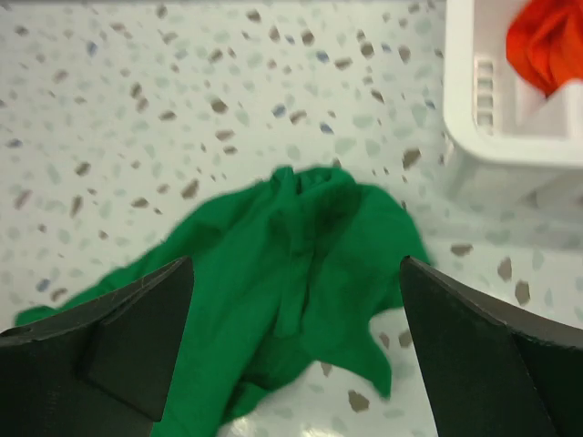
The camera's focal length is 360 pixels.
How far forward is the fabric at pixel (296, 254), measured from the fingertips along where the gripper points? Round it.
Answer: 10 centimetres or so.
